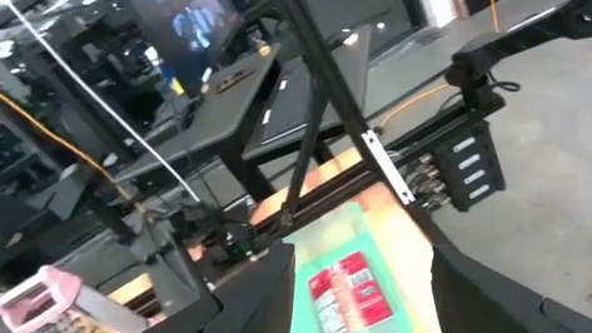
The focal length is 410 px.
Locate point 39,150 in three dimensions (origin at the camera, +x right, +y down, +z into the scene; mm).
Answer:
(-1963, -114, 3244)

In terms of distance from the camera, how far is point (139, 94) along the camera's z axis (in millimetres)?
3277

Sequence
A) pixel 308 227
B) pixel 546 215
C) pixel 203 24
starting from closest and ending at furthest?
pixel 308 227 < pixel 203 24 < pixel 546 215

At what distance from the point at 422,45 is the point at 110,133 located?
268.7 centimetres

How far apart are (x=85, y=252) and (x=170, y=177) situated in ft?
9.12

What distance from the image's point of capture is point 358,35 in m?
1.34

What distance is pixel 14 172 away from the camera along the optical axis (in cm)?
331.4

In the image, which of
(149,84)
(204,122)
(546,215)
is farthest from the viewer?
(149,84)

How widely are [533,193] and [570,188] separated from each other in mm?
132

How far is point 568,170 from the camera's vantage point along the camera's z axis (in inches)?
62.74

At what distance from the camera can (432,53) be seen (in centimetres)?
304.1

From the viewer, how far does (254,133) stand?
1.12 m

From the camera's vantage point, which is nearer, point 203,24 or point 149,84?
point 203,24

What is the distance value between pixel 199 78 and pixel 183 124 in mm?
283

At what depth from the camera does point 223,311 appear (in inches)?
2.64

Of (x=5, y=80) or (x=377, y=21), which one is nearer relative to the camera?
(x=5, y=80)

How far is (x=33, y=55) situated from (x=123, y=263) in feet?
7.13

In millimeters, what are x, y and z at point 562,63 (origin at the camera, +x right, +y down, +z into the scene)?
(1486, -577, 2178)

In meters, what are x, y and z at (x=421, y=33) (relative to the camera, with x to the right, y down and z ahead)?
(1.073, -1.135, 3.452)

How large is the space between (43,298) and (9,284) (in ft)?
11.30

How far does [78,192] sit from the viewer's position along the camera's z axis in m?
2.16

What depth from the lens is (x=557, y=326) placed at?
0.195 ft

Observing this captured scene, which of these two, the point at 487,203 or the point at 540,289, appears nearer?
the point at 540,289
